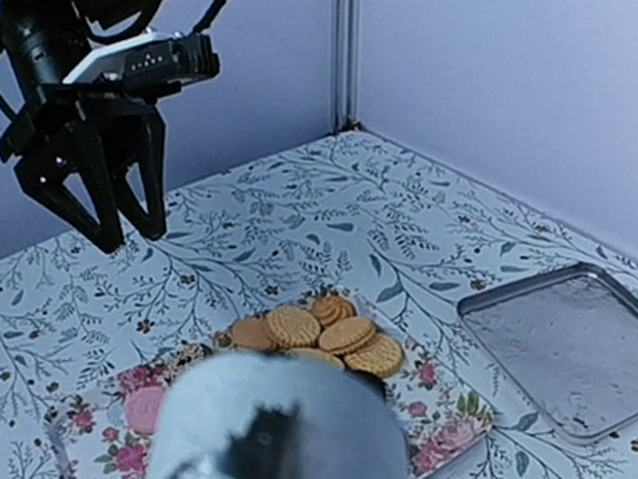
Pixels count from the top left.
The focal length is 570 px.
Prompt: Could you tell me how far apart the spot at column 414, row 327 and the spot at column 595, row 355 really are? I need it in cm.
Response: 16.4 cm

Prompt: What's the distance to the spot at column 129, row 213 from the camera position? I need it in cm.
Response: 37.2 cm

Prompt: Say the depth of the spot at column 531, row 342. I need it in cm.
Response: 46.8 cm

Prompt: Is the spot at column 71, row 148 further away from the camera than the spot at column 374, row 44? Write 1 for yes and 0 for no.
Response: 0

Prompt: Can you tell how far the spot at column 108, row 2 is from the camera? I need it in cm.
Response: 34.7 cm

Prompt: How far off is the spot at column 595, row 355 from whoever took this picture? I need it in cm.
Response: 44.9 cm

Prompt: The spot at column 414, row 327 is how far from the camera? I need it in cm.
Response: 49.8 cm

